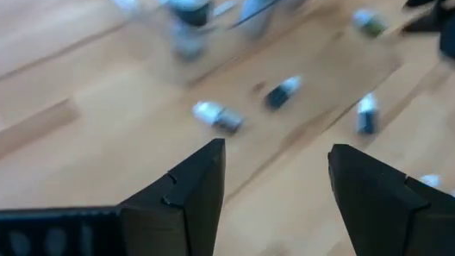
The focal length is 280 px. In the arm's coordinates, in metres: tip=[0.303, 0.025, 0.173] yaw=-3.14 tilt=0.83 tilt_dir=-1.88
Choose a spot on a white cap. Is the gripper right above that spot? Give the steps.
White cap: pixel (207, 109)
Going straight down, the gripper lands at: (207, 197)
Error right in the image: about -0.010 m
Error up in the image: about 0.080 m
Image right, in the arm's axes = (cos(yaw), sin(yaw)) = (cos(-3.14), sin(-3.14)) = (-1.000, -0.002)
Image up, in the arm's axes = (-sin(yaw), cos(yaw)) = (0.002, -1.000)
Move = error right * image right + error up * image up = -0.010 * (-1.000, -0.002) + 0.080 * (0.002, -1.000) = (0.010, -0.080) m
New position = tip + move = (0.303, 0.025) + (0.010, -0.080) = (0.313, -0.055) m
Distance to move = sqrt(0.010^2 + (-0.080)^2) = 0.081 m
Lined up (within 0.02 m)? 0.081 >= 0.02, so no
